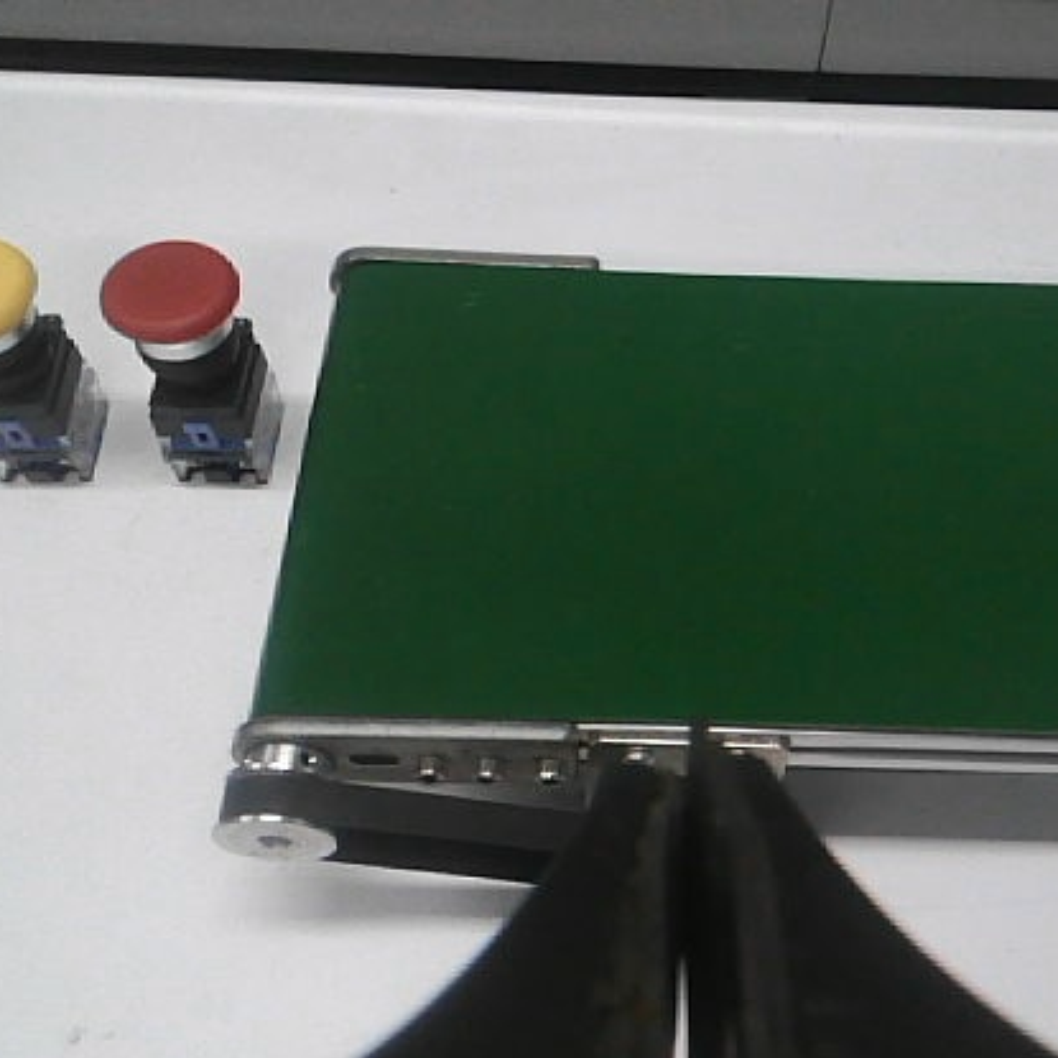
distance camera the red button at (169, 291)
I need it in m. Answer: 0.360 m
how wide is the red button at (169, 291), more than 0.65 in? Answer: yes
